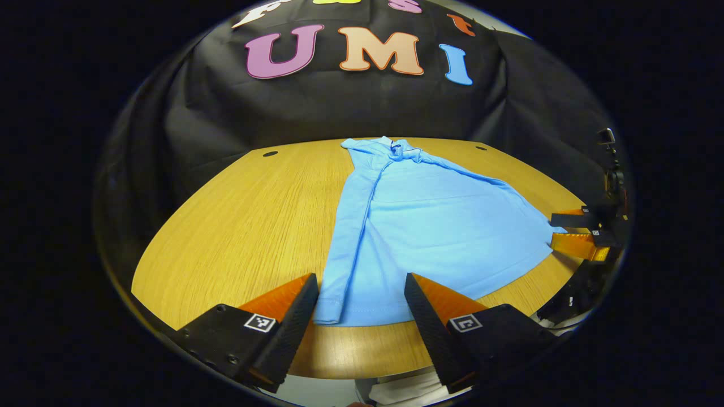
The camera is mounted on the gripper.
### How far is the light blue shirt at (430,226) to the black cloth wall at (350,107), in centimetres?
The distance of the light blue shirt at (430,226) from the black cloth wall at (350,107) is about 59.5 cm.

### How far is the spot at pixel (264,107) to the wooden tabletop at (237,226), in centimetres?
The distance of the spot at pixel (264,107) from the wooden tabletop at (237,226) is about 58.0 cm.

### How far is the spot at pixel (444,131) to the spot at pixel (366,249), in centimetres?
The distance of the spot at pixel (444,131) from the spot at pixel (366,249) is about 74.8 cm.

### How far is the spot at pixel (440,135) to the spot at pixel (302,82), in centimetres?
The distance of the spot at pixel (440,135) from the spot at pixel (302,82) is about 62.5 cm.

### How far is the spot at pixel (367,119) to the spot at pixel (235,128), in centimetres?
The distance of the spot at pixel (367,119) from the spot at pixel (235,128) is about 53.3 cm.

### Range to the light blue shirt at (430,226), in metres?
The light blue shirt at (430,226) sits 0.216 m from the camera.

